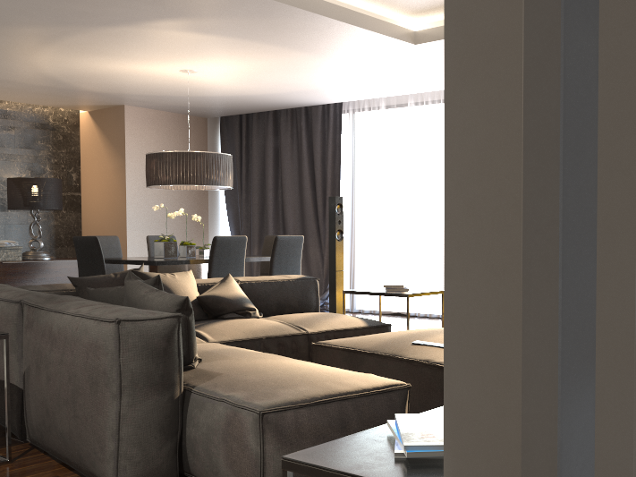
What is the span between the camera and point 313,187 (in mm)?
9855

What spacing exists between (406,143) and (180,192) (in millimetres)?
3000

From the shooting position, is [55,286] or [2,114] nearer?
[55,286]

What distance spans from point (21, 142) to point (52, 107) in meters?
0.61

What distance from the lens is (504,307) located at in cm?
91

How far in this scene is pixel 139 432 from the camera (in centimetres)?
290

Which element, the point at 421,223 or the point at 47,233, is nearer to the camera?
the point at 421,223

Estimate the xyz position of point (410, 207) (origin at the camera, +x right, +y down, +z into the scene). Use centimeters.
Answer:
(108, -36, 916)

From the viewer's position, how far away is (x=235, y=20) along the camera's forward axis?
5.70m

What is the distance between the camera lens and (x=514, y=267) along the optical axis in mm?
895

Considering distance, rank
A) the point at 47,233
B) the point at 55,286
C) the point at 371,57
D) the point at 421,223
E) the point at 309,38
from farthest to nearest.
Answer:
1. the point at 47,233
2. the point at 421,223
3. the point at 371,57
4. the point at 309,38
5. the point at 55,286

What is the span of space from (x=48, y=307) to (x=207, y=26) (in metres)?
3.05

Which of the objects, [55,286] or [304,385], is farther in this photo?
[55,286]

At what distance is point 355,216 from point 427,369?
6057mm

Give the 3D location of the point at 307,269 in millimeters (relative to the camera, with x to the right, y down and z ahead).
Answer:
(-131, 396, 9913)

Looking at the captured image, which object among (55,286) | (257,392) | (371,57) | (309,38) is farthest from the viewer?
(371,57)

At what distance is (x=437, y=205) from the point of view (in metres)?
8.97

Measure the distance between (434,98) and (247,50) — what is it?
3014 mm

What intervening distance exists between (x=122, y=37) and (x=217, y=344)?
10.3 ft

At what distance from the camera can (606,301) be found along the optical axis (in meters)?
0.62

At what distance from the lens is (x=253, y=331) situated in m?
4.61

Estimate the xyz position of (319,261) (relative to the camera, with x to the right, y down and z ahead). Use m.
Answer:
(0.03, 0.29, 9.82)

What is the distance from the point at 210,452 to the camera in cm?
290
